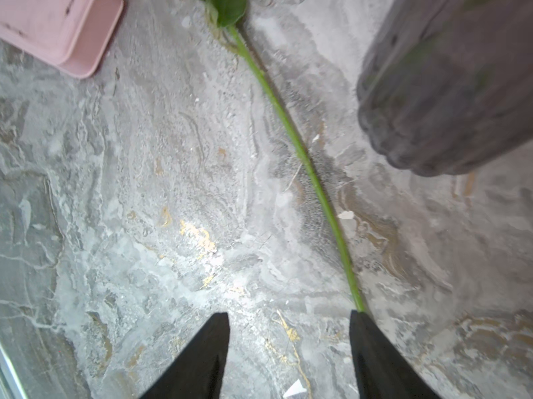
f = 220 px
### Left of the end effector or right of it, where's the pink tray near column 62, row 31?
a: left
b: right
a: left

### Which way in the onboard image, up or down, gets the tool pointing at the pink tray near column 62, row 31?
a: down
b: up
b: up

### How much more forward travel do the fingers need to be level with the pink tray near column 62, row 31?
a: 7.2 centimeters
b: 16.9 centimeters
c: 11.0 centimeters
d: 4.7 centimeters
b: 16.9 centimeters

